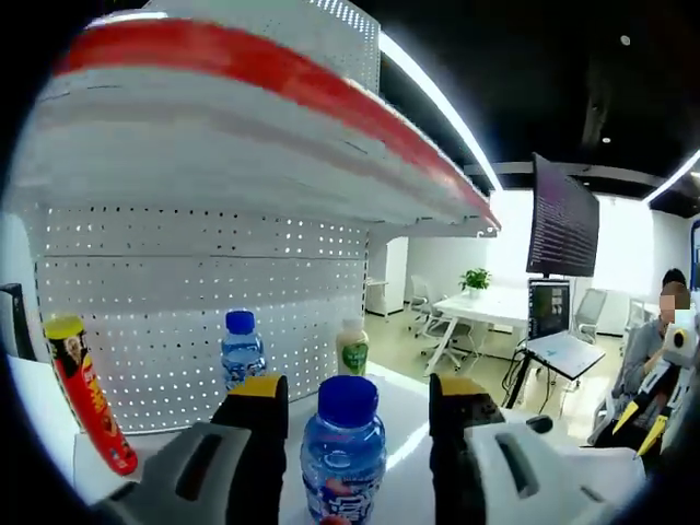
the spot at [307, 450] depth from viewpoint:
0.12 m.
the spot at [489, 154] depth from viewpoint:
3.07 m.
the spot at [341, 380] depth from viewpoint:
0.15 m.
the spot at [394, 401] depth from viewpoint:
0.41 m.
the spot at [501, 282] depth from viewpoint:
3.73 m.
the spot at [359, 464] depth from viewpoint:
0.11 m.
